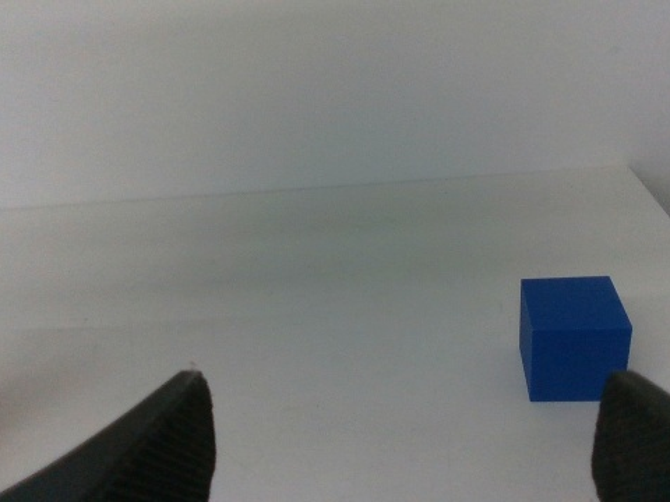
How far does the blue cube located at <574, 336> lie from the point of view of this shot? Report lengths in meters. 0.321 m or so.
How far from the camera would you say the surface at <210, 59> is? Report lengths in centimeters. About 59.6 cm from the camera.
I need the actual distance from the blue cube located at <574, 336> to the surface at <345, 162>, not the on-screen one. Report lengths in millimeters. Estimated: 360 mm.
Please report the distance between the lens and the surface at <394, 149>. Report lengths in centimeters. The camera is 62.5 cm from the surface at <394, 149>.
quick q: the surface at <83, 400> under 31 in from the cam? yes
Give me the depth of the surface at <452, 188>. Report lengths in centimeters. It's 61.4 cm away.
